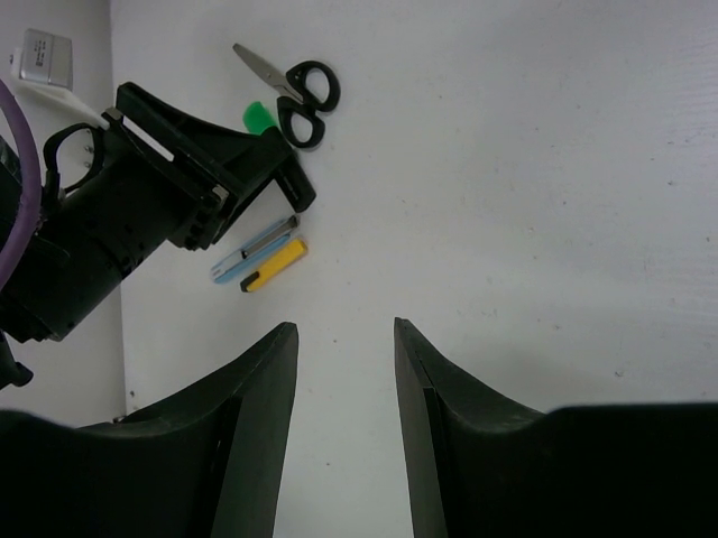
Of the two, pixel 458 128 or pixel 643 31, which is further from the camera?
pixel 458 128

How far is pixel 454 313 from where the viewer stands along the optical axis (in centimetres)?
27.0

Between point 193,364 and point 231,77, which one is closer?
point 231,77

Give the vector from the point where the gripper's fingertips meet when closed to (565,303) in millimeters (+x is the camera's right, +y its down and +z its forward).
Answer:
(110, -3, 76)

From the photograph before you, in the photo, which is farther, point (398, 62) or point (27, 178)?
point (398, 62)

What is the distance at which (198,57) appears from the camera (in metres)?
0.45

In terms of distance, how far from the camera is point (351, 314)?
0.33 metres

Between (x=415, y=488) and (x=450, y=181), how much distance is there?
204 millimetres

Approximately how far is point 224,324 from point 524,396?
0.31 metres

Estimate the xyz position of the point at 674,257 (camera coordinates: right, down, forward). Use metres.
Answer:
(0.138, -0.007, 0.192)

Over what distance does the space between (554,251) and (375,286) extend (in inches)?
4.91

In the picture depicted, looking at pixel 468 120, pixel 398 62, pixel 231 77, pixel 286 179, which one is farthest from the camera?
pixel 231 77

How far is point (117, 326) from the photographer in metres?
0.68

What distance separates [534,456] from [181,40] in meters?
0.55

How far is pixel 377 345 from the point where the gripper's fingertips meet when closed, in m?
0.17

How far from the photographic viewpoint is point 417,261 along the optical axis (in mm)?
285

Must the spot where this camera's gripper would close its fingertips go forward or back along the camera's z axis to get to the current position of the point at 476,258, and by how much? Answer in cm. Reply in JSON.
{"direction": "forward", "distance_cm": 10.8}

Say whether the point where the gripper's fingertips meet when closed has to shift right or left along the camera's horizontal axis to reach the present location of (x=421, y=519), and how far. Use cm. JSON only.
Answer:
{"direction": "right", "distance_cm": 1.7}

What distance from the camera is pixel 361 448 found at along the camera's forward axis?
33.1cm

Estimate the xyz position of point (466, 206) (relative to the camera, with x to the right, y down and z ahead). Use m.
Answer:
(0.061, -0.038, 0.259)

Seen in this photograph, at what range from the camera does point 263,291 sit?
0.40 meters

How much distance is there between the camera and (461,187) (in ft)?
0.85

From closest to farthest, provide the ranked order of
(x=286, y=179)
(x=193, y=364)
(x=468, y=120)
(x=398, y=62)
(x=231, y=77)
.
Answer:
(x=468, y=120), (x=398, y=62), (x=286, y=179), (x=231, y=77), (x=193, y=364)

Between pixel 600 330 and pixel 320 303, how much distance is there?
202mm

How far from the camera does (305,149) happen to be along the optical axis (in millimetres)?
350

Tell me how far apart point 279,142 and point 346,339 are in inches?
6.25

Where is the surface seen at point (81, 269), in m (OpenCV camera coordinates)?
(-0.150, -0.001, 0.236)
